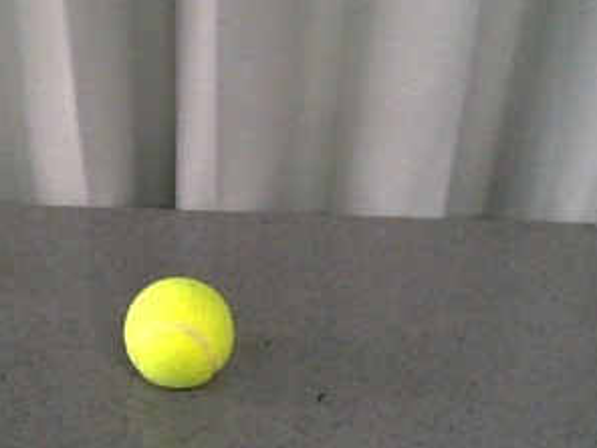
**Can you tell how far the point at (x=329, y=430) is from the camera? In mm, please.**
484

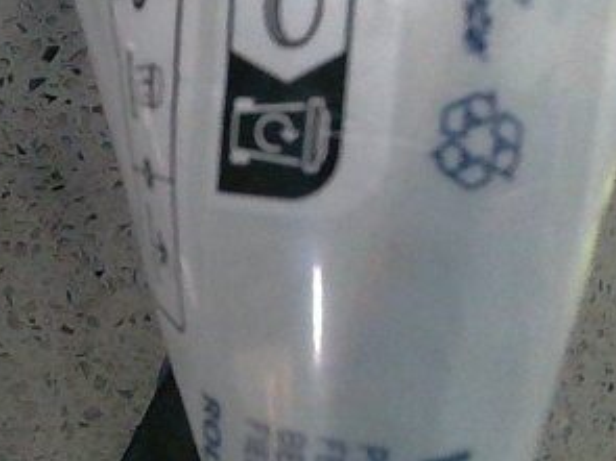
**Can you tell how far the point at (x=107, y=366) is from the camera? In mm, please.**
152

